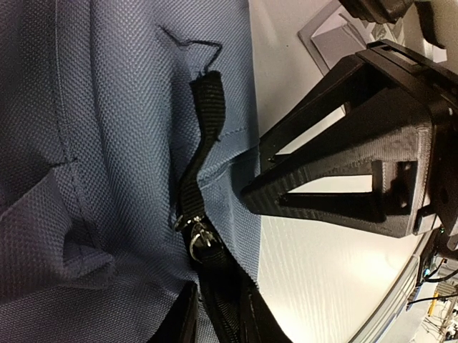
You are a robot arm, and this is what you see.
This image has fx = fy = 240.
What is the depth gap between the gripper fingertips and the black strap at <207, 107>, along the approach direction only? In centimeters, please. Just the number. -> 2.3
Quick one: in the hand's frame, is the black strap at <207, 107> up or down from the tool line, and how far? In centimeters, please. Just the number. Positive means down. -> -7.0
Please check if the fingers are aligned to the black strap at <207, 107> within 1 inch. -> No
